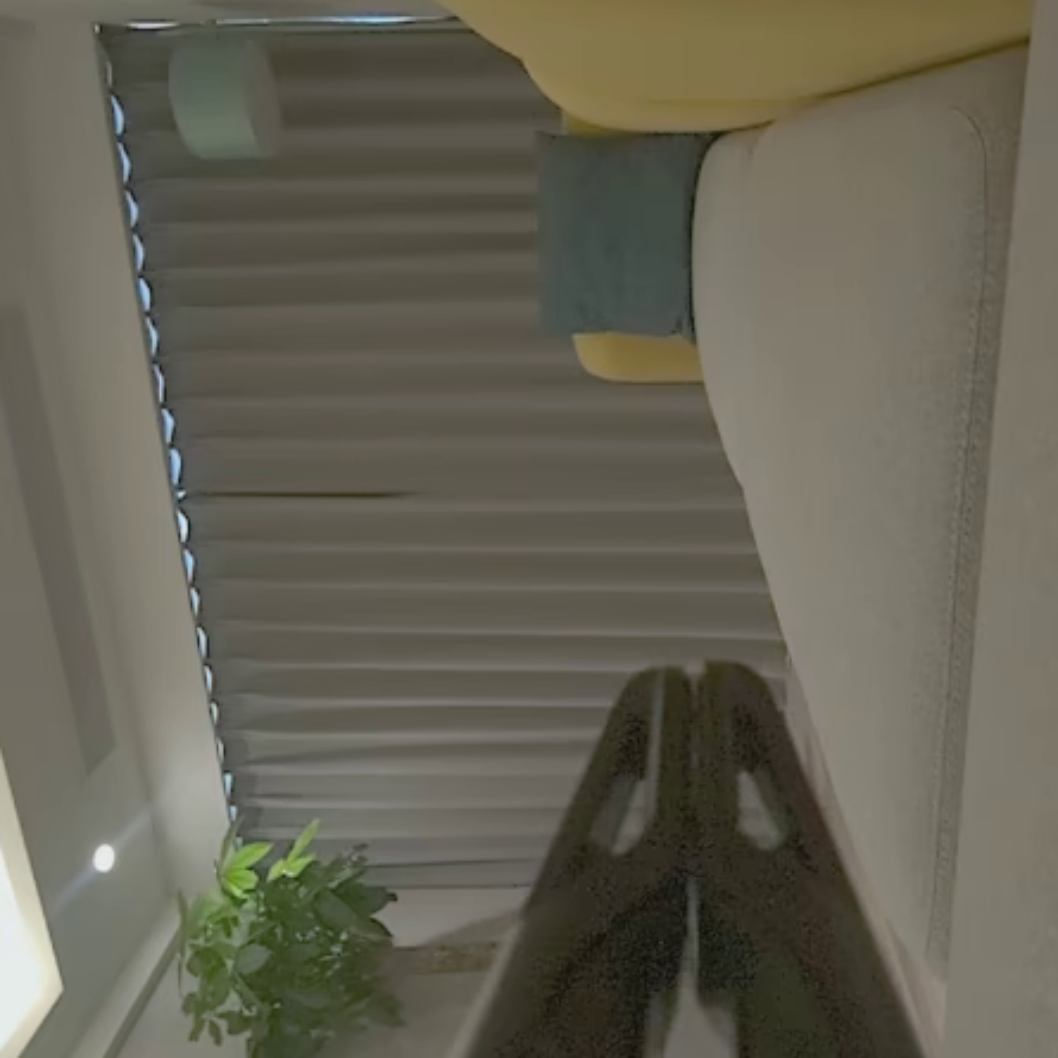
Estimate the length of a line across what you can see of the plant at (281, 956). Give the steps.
Physical span: about 73.8 cm
Opposite edges: (190, 1029), (371, 886)
Span in pixels = sqrt((371 - 190)^2 + (1029 - 886)^2) = 231 px
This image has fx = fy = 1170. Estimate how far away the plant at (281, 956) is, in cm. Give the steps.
Depth = focal length * physical span / span in pixels = 1170 * 73.8 / 231 = 373.8 cm
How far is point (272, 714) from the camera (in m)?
4.27
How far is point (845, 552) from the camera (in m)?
0.77
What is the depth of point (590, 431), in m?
3.90
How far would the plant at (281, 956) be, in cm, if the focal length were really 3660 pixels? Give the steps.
Depth = focal length * physical span / span in pixels = 3660 * 73.8 / 231 = 1169.3 cm
